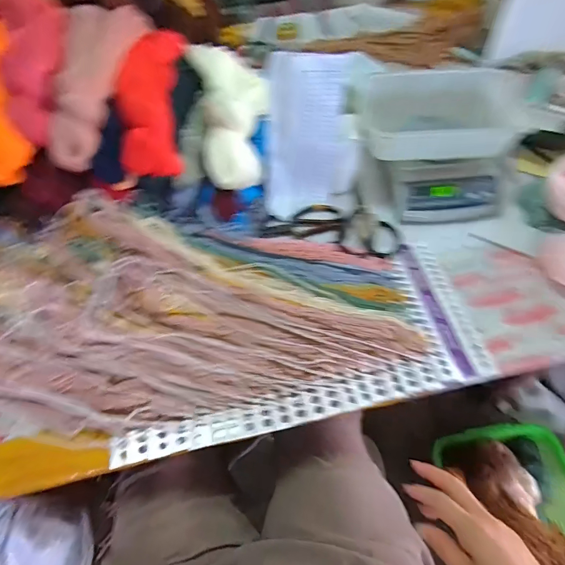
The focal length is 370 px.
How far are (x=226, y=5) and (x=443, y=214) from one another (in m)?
2.311

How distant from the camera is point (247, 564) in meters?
0.461

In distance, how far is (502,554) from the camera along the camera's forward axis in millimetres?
329

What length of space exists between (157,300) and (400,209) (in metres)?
0.439

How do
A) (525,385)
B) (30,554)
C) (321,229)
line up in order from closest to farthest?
(321,229), (30,554), (525,385)

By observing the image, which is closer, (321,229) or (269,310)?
(269,310)

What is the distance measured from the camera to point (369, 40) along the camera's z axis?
3.436 feet

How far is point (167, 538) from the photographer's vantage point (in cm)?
46.7

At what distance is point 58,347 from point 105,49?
1.515 ft

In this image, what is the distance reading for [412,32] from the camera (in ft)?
3.392

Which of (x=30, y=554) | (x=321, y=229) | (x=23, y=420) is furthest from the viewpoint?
(x=30, y=554)

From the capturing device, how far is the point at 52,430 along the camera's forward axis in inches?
19.12

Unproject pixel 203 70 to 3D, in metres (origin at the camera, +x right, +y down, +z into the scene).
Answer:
(-0.134, -0.360, 0.624)

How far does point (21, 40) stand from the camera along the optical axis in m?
0.529

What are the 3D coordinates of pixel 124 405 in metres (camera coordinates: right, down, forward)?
(-0.212, 0.164, 0.491)

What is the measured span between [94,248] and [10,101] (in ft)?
0.704

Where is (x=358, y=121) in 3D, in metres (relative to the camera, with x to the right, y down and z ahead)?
(0.131, -0.279, 0.637)

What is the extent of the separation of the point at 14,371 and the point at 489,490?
2.939 ft

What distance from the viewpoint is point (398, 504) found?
0.574 metres

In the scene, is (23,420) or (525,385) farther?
(525,385)

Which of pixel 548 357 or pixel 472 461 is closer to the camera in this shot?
pixel 548 357

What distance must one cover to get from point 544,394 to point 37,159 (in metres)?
1.194

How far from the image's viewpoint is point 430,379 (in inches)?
19.39
